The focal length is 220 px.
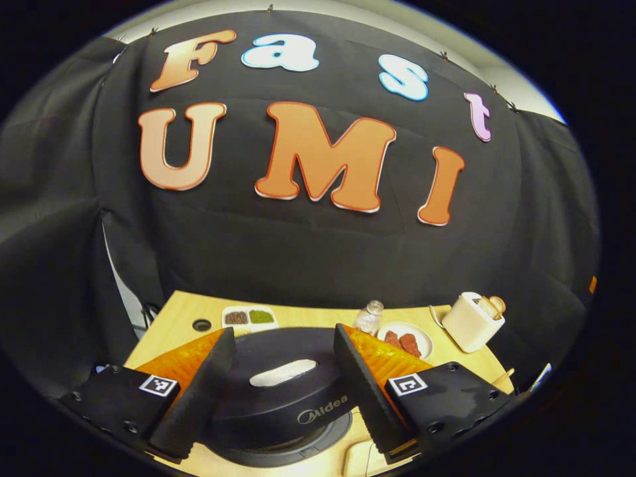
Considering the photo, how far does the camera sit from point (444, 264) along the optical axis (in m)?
0.734

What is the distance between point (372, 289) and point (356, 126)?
609mm

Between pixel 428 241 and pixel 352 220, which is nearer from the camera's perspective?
pixel 352 220

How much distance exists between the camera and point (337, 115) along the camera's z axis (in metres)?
0.487

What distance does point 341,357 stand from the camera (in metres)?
0.123

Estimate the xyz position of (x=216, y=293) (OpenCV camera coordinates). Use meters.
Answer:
(-0.366, 0.235, 0.689)

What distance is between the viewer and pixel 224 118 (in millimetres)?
447

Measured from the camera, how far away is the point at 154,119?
15.93 inches

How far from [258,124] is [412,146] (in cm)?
45.7

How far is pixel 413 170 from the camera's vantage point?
0.583 metres

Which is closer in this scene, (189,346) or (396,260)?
(189,346)

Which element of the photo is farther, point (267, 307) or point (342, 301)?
point (342, 301)

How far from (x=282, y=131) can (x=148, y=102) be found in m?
0.489

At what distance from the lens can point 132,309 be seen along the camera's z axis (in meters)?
0.714

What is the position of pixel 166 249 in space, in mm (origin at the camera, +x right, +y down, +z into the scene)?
(-555, 47, 635)

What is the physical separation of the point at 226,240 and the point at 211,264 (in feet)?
0.428

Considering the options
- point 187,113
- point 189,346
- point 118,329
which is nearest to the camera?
point 189,346

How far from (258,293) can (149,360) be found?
0.442 m

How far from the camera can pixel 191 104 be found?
0.409 metres

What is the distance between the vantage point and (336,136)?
51.1 cm

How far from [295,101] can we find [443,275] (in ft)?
2.854

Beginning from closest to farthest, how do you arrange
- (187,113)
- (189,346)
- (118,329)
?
(189,346) < (187,113) < (118,329)

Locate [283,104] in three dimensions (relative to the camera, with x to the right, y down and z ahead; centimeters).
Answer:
(-7.1, -40.5, 45.1)
